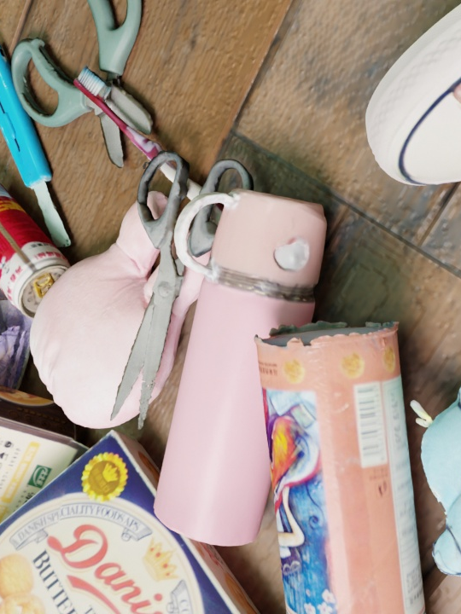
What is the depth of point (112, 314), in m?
0.504
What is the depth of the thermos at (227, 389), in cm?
44.9
